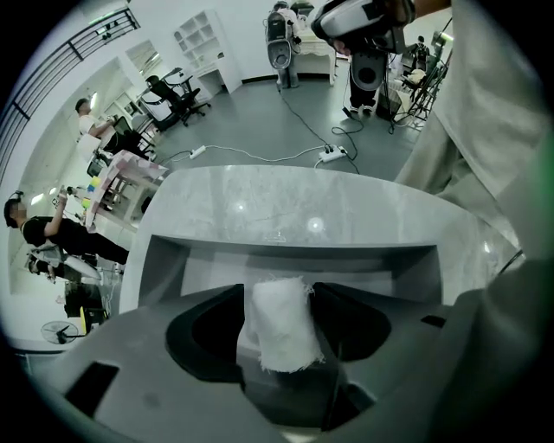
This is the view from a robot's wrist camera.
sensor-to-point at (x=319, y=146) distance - 107.1 centimetres
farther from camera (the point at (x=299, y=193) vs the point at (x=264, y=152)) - the point at (x=264, y=152)
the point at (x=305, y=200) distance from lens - 13.9 centimetres
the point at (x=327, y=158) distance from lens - 97.8 centimetres
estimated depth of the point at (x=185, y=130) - 172.3 centimetres
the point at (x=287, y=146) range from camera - 112.6 centimetres
